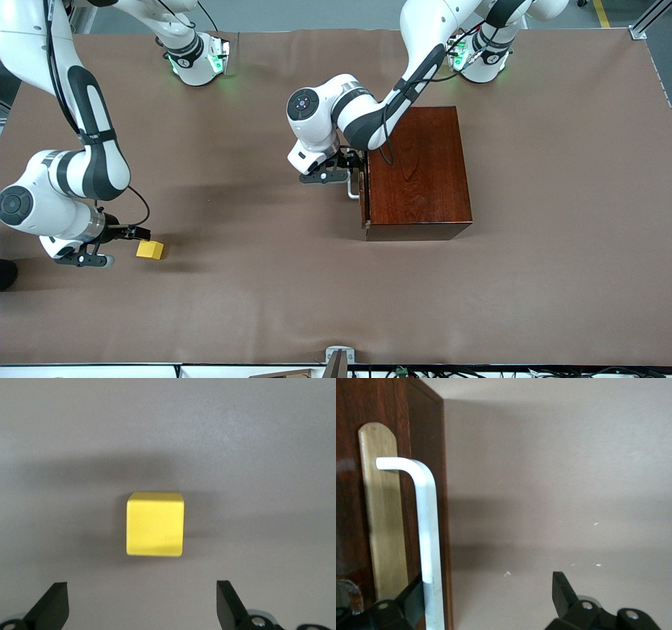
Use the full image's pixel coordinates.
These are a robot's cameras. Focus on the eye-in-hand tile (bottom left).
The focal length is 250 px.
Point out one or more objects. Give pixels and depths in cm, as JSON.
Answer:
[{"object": "block", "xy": [153, 525], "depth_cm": 22.3}]

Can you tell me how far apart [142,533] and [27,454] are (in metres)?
0.15

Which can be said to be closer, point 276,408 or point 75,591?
point 276,408

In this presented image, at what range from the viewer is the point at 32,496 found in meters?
0.26

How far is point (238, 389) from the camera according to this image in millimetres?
245

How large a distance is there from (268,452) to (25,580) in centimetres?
29.7

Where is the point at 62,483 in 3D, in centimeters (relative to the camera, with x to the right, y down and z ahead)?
(-11.1, -2.2, 26.0)

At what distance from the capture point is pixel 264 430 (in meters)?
0.25

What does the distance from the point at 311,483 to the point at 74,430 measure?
0.25m

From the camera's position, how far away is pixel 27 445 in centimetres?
25.1

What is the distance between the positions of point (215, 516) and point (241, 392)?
0.13 metres

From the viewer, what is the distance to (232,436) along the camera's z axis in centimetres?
25.4

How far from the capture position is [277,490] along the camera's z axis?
266mm

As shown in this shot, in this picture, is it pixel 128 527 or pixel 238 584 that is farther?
pixel 238 584

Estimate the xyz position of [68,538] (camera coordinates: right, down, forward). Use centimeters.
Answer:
(-10.8, 3.7, 27.2)

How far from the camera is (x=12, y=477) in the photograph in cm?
25.8

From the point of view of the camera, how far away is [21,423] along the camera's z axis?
0.810ft

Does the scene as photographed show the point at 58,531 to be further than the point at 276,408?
Yes
